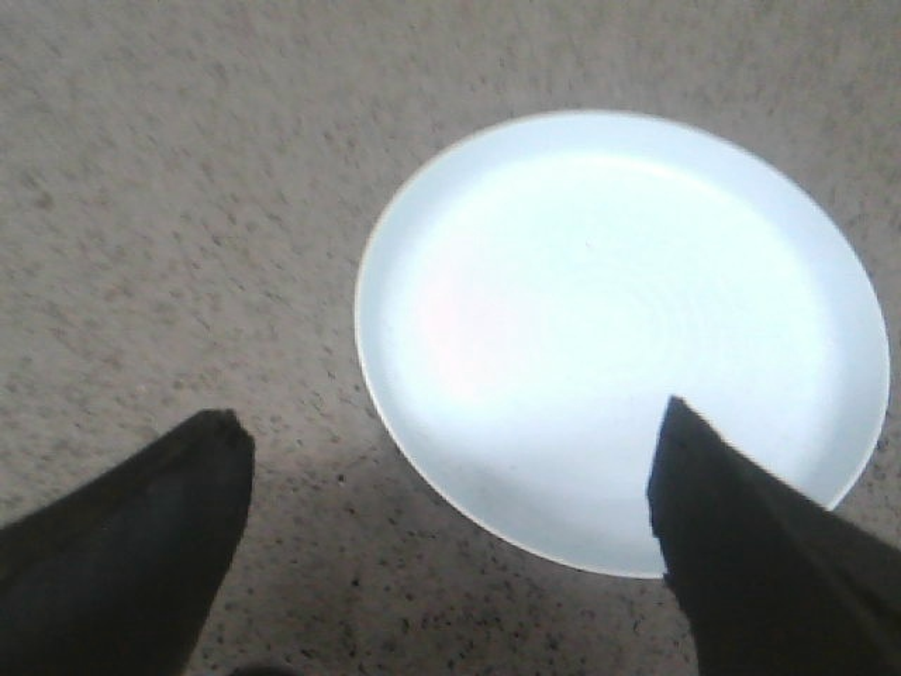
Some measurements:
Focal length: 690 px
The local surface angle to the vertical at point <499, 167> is 46°.
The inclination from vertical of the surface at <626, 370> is 90°.
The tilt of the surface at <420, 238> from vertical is 43°.
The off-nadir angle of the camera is 28°.
